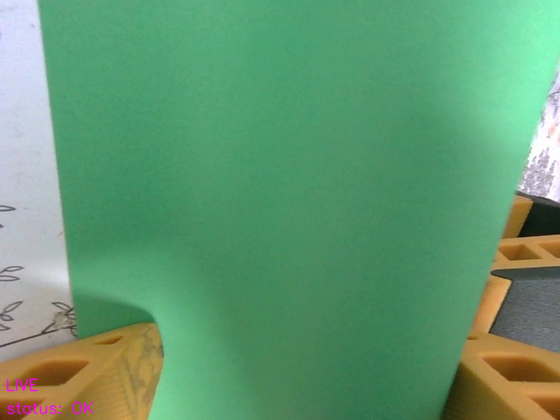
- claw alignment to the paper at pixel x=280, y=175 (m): 0.001 left, 0.045 up
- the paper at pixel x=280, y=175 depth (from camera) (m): 0.077
